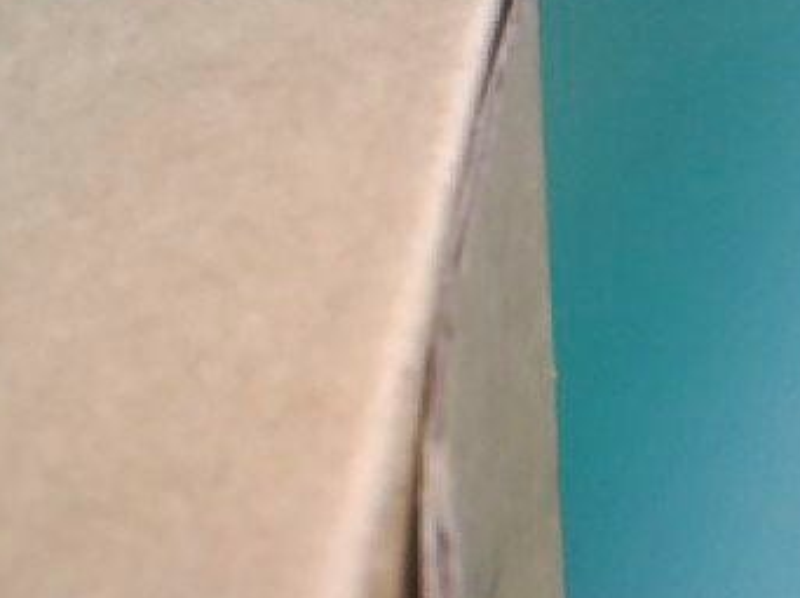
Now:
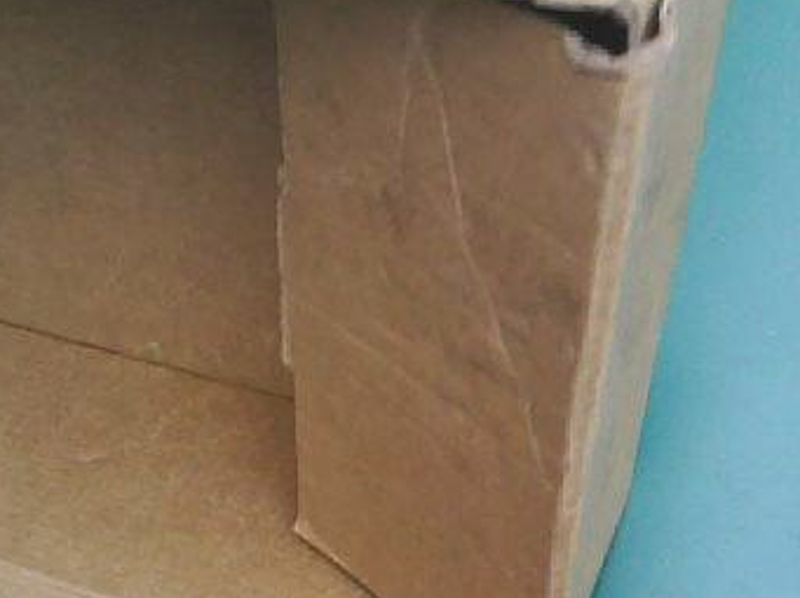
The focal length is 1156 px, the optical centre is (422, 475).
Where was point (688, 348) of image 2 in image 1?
out of view
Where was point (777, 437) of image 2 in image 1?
out of view
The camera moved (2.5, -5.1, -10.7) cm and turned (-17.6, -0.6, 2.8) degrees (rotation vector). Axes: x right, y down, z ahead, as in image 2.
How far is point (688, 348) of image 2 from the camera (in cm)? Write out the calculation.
Match in image 1: out of view, so can't triangulate
Estimated depth ≈ 37.5 cm
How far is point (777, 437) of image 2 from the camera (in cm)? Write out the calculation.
Match in image 1: out of view, so can't triangulate
Estimated depth ≈ 36.1 cm
